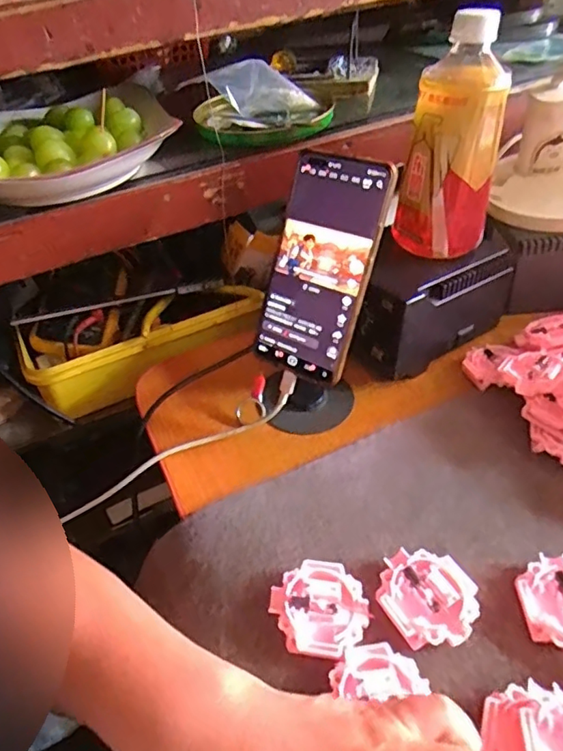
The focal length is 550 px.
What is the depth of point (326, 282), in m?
0.40
